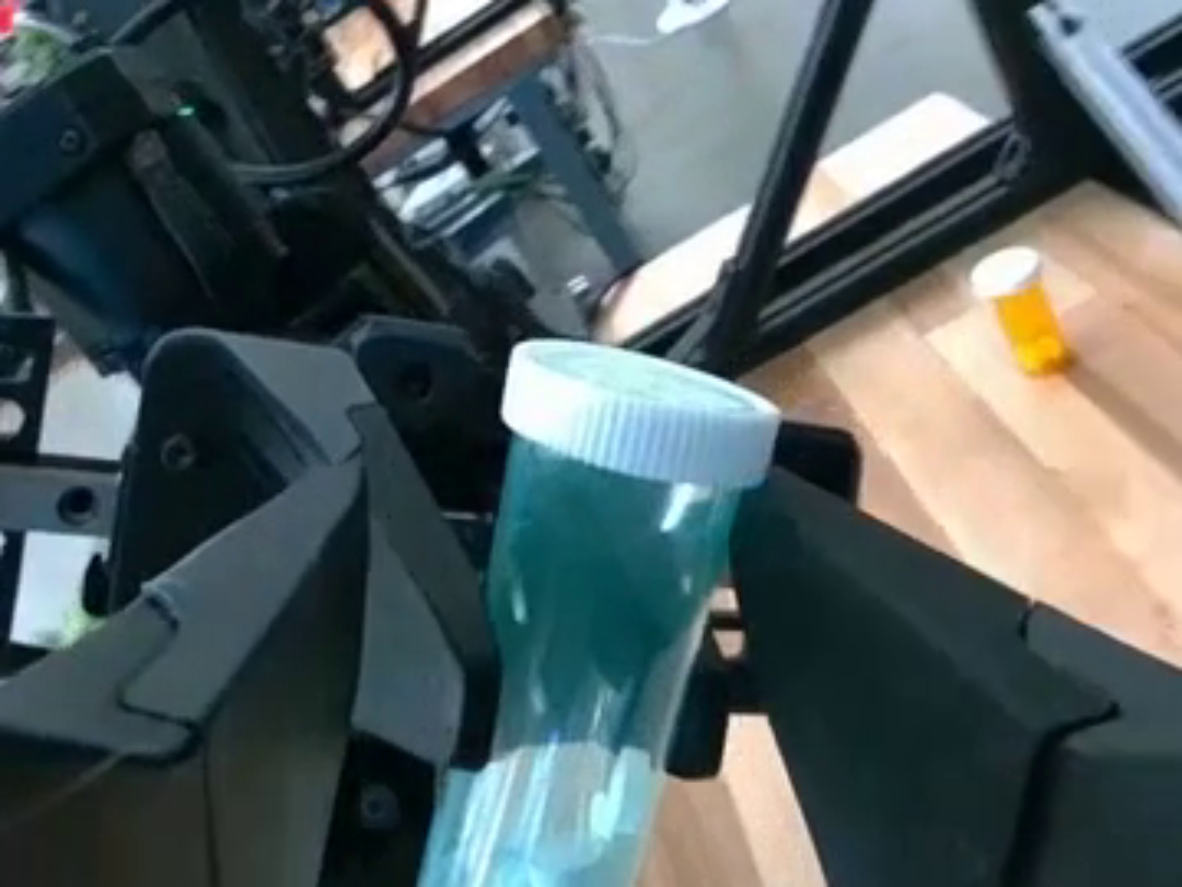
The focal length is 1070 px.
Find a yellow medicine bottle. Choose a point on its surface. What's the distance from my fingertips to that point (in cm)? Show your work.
Where the fingertips would meet: at (571, 516), depth ≈ 11.0 cm
Yellow medicine bottle: at (1009, 271), depth ≈ 48.2 cm
Forward = object depth − fingertip depth = 48.2 − 11.0 = 37.2 cm
Right of the fingertips ≈ 23.4 cm
Down from the fingertips ≈ -4.6 cm
Distance = √(forward² + right² + down²) = √(37.2² + 23.4² + (-4.6)²) = 44.2 cm
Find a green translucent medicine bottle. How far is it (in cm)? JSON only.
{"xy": [645, 438], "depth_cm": 9.6}
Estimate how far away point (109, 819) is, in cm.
4.4
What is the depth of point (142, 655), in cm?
6.5
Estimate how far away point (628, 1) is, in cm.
374.6
